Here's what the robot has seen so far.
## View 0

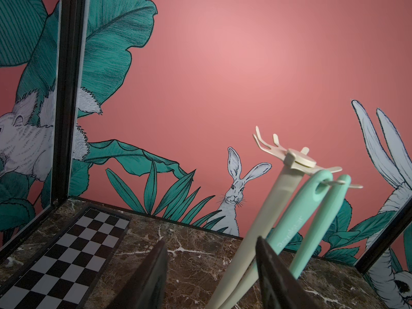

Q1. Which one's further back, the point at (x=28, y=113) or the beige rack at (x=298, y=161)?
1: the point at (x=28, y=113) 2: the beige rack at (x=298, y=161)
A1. 1

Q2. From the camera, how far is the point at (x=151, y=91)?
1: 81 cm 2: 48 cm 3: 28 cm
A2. 2

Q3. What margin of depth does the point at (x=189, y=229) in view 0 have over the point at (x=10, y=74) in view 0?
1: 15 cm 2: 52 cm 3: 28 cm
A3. 3

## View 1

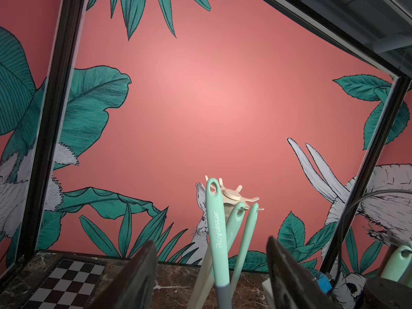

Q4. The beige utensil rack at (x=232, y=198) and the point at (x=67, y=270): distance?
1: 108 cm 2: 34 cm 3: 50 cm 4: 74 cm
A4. 3

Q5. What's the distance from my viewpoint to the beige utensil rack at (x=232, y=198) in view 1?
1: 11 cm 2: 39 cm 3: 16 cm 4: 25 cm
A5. 4

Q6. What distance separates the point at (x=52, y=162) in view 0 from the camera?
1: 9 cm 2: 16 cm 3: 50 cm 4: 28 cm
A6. 3

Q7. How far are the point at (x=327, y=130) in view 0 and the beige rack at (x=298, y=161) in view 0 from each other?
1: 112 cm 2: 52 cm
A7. 2

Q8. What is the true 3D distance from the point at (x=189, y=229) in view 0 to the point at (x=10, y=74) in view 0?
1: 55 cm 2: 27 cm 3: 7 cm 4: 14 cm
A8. 1

